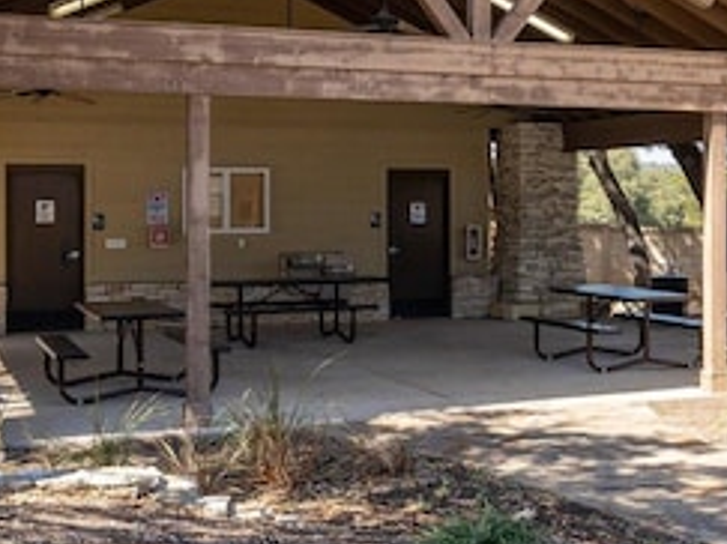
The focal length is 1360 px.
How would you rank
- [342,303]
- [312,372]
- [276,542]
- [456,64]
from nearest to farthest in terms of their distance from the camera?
[276,542], [456,64], [312,372], [342,303]

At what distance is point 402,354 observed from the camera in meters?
14.0

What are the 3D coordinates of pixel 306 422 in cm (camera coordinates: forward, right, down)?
(876, -35, 95)

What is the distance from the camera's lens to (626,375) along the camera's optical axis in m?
12.3

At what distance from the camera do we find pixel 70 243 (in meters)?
16.4

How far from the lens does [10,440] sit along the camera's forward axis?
29.9 ft

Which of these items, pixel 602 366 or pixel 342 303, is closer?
pixel 602 366

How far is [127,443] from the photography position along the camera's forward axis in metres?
8.91

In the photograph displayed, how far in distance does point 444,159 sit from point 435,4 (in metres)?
8.02

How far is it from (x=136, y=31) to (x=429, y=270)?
8975 mm

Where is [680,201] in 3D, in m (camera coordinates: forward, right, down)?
(47.66, 11.33, -2.49)

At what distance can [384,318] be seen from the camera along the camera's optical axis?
17.6 metres

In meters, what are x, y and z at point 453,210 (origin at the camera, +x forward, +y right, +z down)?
(18.02, 1.20, -0.82)

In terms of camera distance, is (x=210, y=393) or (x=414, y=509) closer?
(x=414, y=509)

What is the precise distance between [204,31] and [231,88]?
44 cm

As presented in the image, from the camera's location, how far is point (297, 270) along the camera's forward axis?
666 inches

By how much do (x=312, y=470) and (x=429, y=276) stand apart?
410 inches

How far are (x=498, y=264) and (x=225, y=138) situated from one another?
4105 millimetres

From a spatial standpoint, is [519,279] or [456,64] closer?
[456,64]

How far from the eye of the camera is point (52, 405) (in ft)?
35.4

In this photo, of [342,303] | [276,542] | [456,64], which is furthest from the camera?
[342,303]

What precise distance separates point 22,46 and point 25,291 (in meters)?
7.37

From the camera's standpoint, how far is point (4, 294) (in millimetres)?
16238
